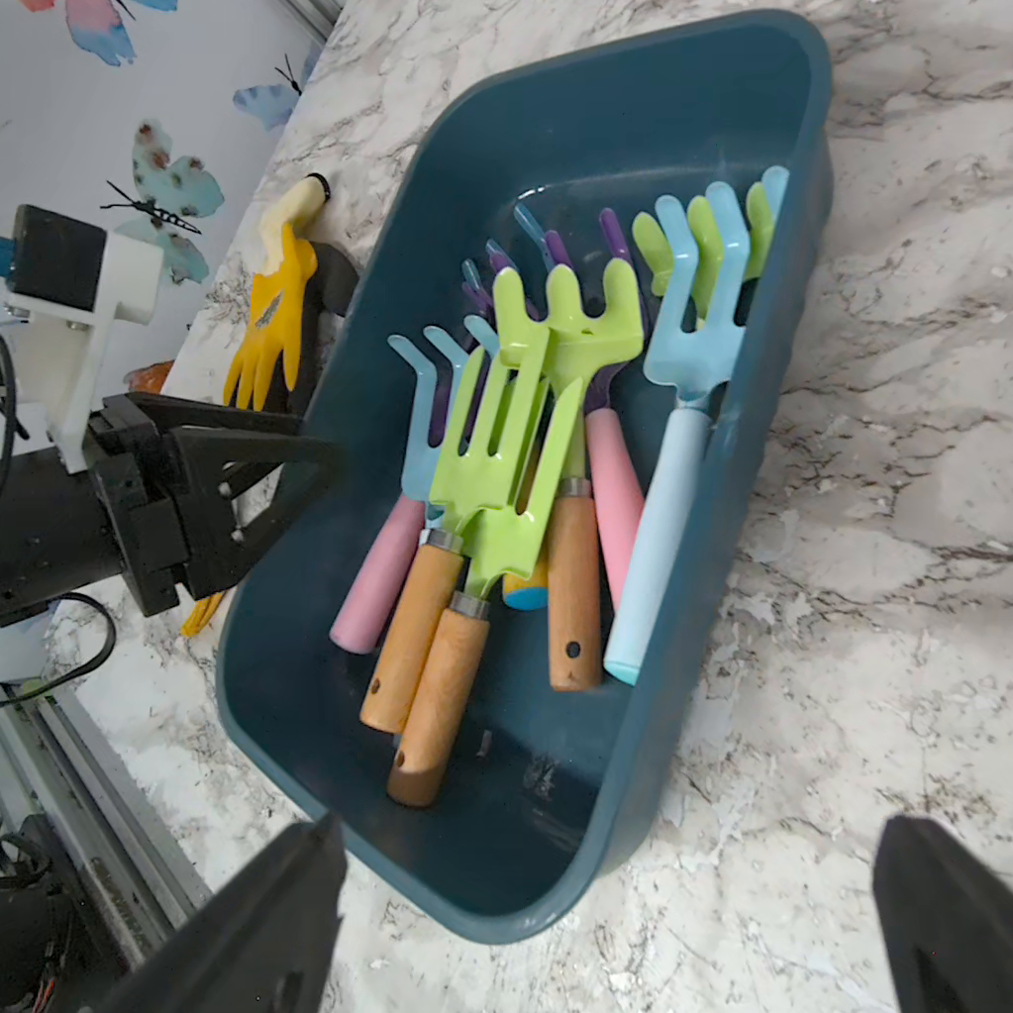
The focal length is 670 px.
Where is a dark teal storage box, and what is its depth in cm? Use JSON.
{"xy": [616, 125], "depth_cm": 35.4}
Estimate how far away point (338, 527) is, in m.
0.379
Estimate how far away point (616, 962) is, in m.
0.263
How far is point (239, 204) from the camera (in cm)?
72.4
